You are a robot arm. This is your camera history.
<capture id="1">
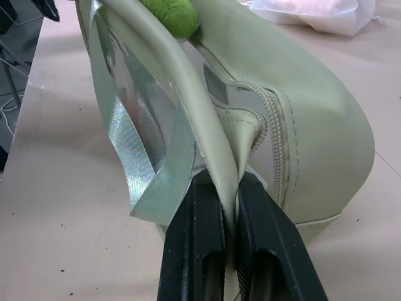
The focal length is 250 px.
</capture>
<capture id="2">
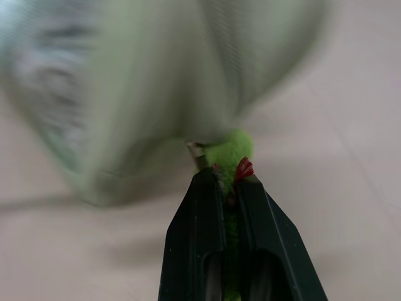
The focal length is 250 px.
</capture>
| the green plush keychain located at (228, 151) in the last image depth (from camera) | 8.3 centimeters. |
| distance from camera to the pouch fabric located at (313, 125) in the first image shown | 9.2 centimeters. |
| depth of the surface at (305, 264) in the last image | 5.8 centimeters. |
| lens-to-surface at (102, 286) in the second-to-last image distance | 17.6 centimeters. |
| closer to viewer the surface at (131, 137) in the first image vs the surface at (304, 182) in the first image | The surface at (304, 182) in the first image. |
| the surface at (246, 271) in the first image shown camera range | 6.3 centimeters. |
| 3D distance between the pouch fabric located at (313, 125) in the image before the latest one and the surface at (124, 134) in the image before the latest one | 14.4 centimeters. |
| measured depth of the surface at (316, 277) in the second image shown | 5.7 centimeters. |
